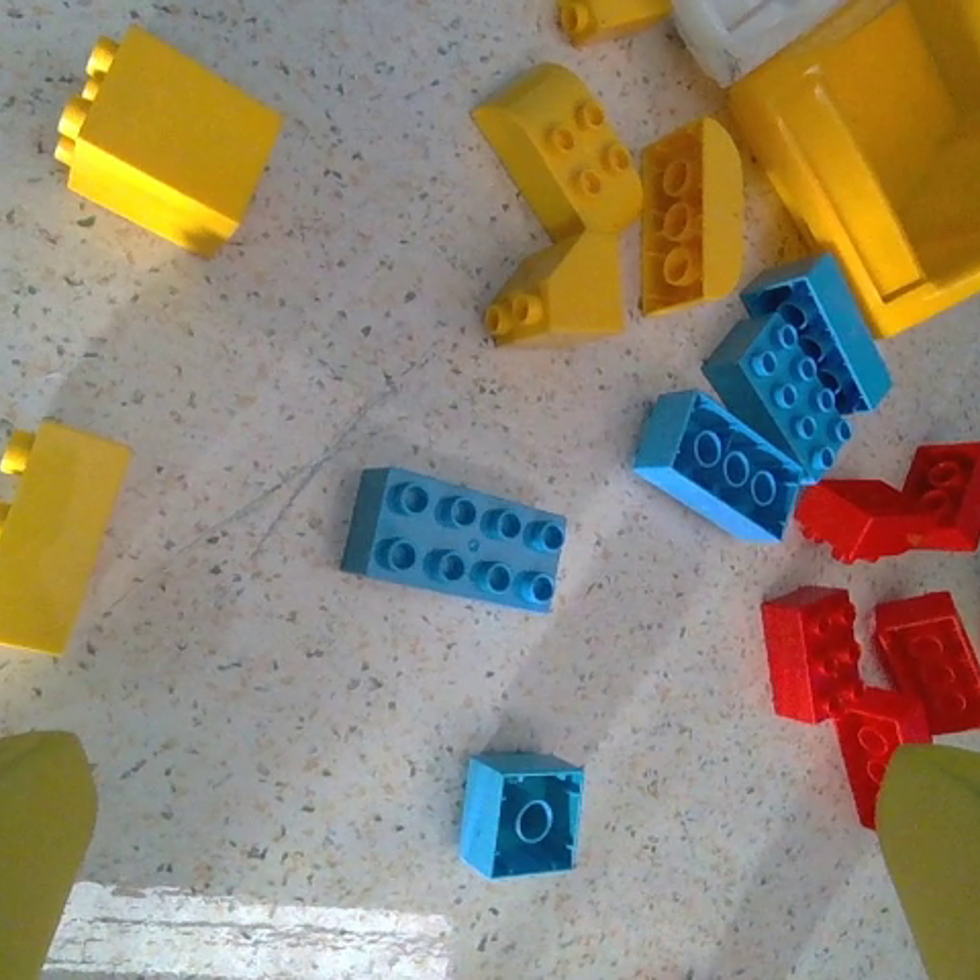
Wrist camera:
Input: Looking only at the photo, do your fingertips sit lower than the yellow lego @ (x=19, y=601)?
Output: yes
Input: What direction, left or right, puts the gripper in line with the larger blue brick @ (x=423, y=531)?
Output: left
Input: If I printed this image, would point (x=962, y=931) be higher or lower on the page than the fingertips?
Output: lower
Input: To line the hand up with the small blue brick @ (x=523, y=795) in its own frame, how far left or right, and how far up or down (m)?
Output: right: 0.013 metres; down: 0.121 metres
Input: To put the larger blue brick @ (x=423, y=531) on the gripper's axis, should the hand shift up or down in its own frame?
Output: down
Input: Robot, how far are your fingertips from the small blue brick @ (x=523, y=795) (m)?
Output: approx. 0.161 metres
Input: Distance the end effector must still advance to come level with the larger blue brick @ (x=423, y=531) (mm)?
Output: approx. 130 millimetres
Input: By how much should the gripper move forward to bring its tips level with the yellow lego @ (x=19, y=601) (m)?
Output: approx. 0.067 metres
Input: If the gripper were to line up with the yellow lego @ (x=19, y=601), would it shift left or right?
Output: left
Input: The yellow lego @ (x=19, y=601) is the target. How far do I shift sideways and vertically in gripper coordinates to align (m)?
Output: left: 0.097 metres; down: 0.023 metres
